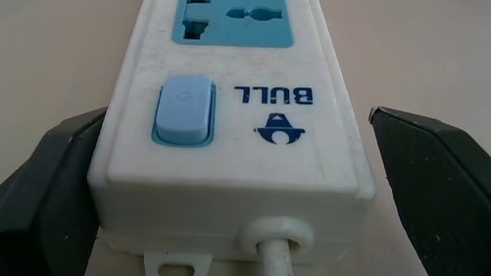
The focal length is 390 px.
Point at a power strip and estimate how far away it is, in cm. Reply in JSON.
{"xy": [229, 150], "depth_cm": 7.5}
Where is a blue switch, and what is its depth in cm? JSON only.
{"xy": [183, 117], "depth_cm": 7.6}
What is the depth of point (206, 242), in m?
0.084
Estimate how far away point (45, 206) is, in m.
0.061
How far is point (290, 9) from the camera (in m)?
0.112
